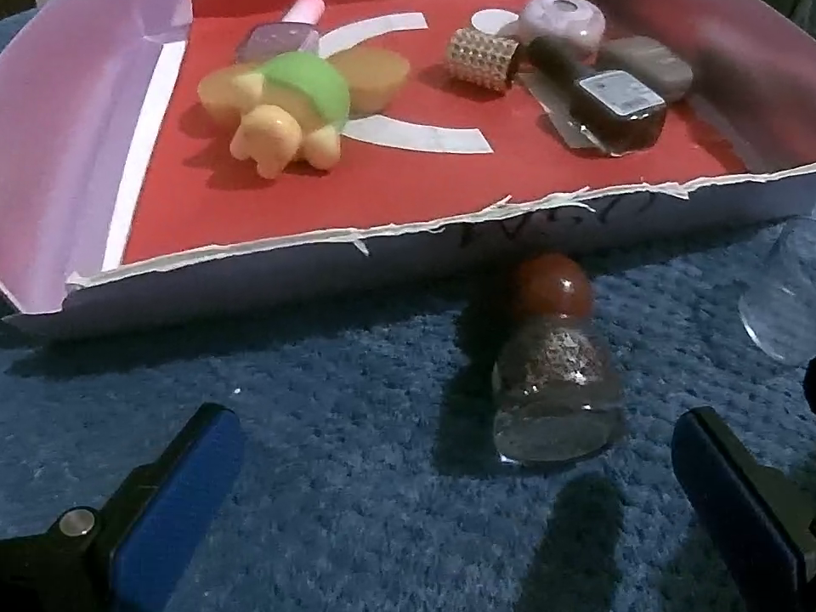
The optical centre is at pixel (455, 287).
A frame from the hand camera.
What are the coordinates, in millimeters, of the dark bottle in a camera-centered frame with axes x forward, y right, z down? (200, 64, -63)
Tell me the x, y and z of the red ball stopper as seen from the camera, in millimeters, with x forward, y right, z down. (133, 25, 7)
